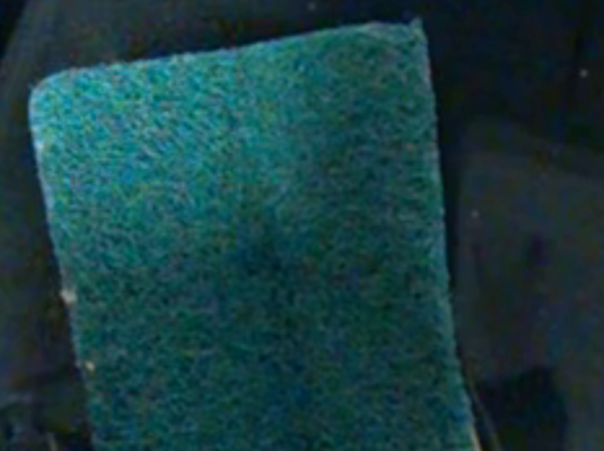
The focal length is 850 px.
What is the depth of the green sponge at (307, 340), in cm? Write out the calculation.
Real size ≈ 5.4 cm
Edges: (82, 377), (448, 318)
Size in pixels = √((448 − 82)² + (377 − 318)²) = 371 px
Distance from the camera = focal length × real size ÷ size in pixels = 850 × 5.4 ÷ 371 = 12.4 cm
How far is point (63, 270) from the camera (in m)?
0.125
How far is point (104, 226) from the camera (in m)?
0.126
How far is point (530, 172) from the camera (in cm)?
14.7
